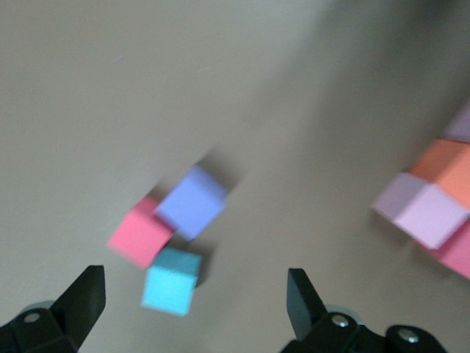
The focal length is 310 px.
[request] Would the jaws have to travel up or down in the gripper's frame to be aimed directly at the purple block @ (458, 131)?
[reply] Up.
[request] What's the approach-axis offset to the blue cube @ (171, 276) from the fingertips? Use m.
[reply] 0.229 meters.
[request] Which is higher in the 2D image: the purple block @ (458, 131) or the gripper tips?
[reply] The purple block @ (458, 131).
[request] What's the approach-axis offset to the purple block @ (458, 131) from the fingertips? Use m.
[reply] 0.238 meters.
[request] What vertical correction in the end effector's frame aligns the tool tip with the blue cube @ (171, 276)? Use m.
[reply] Down 0.100 meters.
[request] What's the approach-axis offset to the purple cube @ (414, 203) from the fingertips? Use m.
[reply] 0.197 meters.
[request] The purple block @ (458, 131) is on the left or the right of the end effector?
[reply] Right.
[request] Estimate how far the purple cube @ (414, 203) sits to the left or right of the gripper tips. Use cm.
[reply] Right 24.1 centimeters.
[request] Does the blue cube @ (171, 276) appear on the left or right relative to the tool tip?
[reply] Left.
